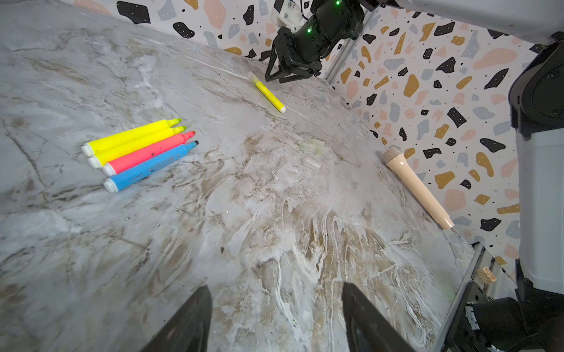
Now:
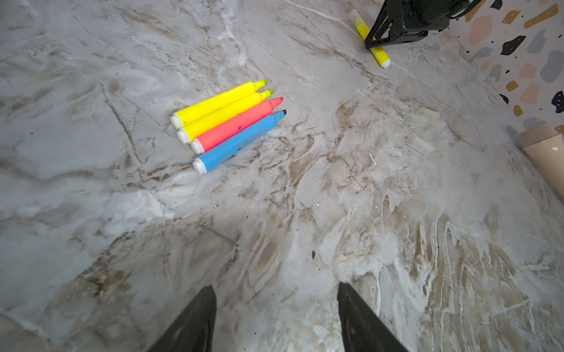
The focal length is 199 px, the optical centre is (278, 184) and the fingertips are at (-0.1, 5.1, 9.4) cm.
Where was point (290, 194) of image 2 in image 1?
[202, 204]
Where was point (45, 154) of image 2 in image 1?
out of view
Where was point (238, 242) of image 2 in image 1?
[149, 247]
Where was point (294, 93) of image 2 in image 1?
[207, 129]
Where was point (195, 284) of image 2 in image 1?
[102, 287]
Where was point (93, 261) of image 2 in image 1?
out of view
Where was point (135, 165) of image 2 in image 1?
[39, 188]
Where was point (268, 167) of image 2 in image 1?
[181, 185]
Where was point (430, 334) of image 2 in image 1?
[323, 299]
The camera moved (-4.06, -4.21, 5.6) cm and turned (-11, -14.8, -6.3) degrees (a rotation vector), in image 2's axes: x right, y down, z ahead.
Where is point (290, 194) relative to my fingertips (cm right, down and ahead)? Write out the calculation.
In image 1: (202, 204)
Lens distortion: small
With the camera's turn undone = (202, 204) rotated by (11, 14.8, 6.3) degrees = (257, 160)
Disparity in y = 160 − 194 = -34 px
Pixels from centre = 160 − 184 = -24 px
Depth = (focal length × move down − pixels from centre × move ahead) ÷ disparity = (199 × (-4.21) − (-24) × 5.6) ÷ (-34) = (-837.79 − (-134.4)) ÷ (-34) = -703.39 ÷ (-34) = 20.7 cm
Right of the camera = (x − centre x) × depth ÷ focal length = (290 − 278) × 20.7 ÷ 199 = 1.2 cm
Down from the camera = (y − centre y) × depth ÷ focal length = (194 − 184) × 20.7 ÷ 199 = 1.0 cm
Offset = (right, down, depth) − fingertips = (1.2, 1.0, 20.7) − (-0.1, 5.1, 9.4) = (1.3, -4.1, 11.3) cm
Between the fingers? no
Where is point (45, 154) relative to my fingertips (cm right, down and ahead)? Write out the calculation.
In image 1: out of view, so can't triangulate
Depth ≈ 15.5 cm
Right of the camera = (x − centre x) × depth ÷ focal length = (45 − 278) × 15.5 ÷ 199 = -18.1 cm
Down from the camera = (y − centre y) × depth ÷ focal length = (154 − 184) × 15.5 ÷ 199 = -2.3 cm
Offset = (right, down, depth) − fingertips = (-18.1, -2.3, 15.5) − (-0.1, 5.1, 9.4) = (-18.0, -7.4, 6.1) cm
Between the fingers? no
